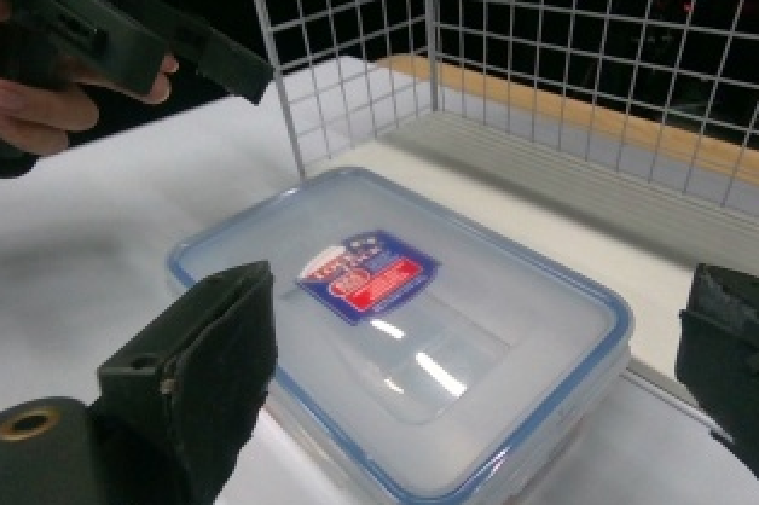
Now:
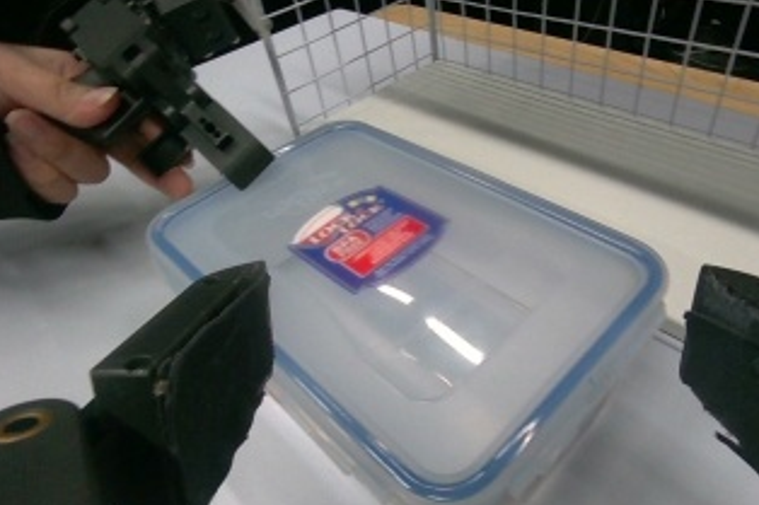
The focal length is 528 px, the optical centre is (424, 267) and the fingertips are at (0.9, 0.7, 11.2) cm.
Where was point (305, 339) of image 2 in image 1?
[307, 365]
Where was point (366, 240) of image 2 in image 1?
[366, 278]
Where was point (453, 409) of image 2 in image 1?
[437, 433]
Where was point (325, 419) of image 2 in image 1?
[323, 437]
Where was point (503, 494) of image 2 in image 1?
out of view
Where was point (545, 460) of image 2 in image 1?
[516, 481]
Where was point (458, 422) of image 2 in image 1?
[442, 445]
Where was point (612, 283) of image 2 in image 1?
[585, 326]
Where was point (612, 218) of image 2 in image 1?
[591, 266]
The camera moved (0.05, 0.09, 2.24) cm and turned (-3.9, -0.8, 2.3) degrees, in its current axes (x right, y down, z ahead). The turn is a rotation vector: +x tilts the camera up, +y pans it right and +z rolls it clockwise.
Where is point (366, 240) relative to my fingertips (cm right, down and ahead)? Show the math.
Match in image 1: (366, 278)
Lens distortion: small
Corrected for the turn = (366, 278) rotated by (3.9, 0.8, -2.3) degrees = (373, 244)
Parallax in x = 373 − 366 = 7 px, too small to triangulate
Depth ≈ 20.4 cm
Right of the camera = (x − centre x) × depth ÷ focal length = (366 − 424) × 20.4 ÷ 528 = -2.2 cm
Down from the camera = (y − centre y) × depth ÷ focal length = (240 − 267) × 20.4 ÷ 528 = -1.0 cm
Offset = (right, down, depth) − fingertips = (-2.2, -1.0, 20.4) − (0.9, 0.7, 11.2) = (-3.1, -1.7, 9.2) cm
Between the fingers? no
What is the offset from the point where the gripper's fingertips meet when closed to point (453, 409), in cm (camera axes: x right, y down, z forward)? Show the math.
Match in image 1: (437, 433)
Lens distortion: small
Corrected for the turn = (437, 433) rotated by (3.9, 0.8, -2.3) degrees = (450, 394)
Parallax in y = 394 − 409 = -15 px
Pixels from centre = 394 − 267 = 127 px
Depth = (focal length × move down − pixels from centre × move ahead) ÷ parallax = (528 × 0.09 − 127 × 2.24) ÷ (-15) = (47.52 − 284.48) ÷ (-15) = -236.96 ÷ (-15) = 15.8 cm
Right of the camera = (x − centre x) × depth ÷ focal length = (453 − 424) × 15.8 ÷ 528 = 0.9 cm
Down from the camera = (y − centre y) × depth ÷ focal length = (409 − 267) × 15.8 ÷ 528 = 4.2 cm
Offset = (right, down, depth) − fingertips = (0.9, 4.2, 15.8) − (0.9, 0.7, 11.2) = (0.0, 3.5, 4.6) cm
Between the fingers? no
